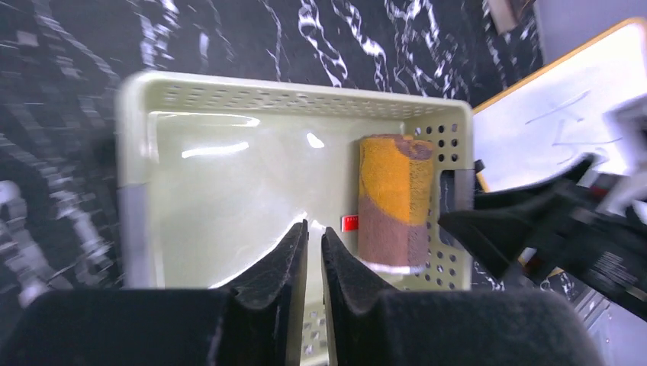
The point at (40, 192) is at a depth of 0.231 m.
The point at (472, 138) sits 0.305 m from the camera.
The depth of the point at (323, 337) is 0.353 m.
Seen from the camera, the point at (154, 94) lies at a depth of 0.221 m.
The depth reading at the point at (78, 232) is 0.244 m.
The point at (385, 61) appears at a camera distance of 0.366 m.
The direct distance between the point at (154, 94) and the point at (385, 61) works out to 0.248 m.
